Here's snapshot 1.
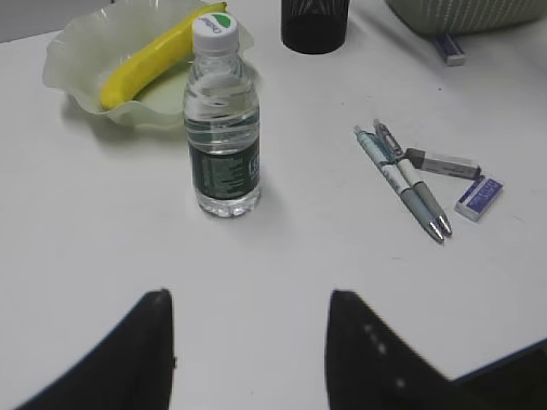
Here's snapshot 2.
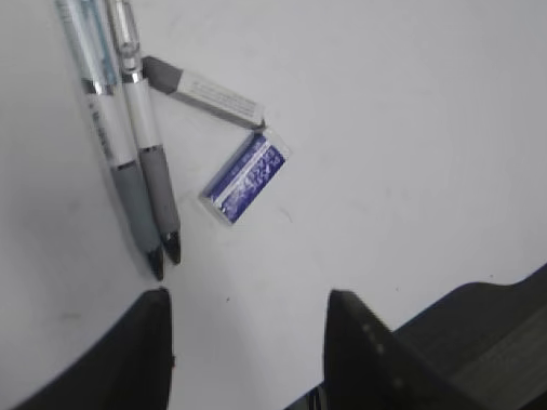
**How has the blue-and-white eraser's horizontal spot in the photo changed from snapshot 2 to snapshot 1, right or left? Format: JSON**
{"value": "right"}

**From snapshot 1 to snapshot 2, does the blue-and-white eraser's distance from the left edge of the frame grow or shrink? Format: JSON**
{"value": "shrink"}

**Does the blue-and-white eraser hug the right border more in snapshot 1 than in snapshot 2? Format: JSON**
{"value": "yes"}

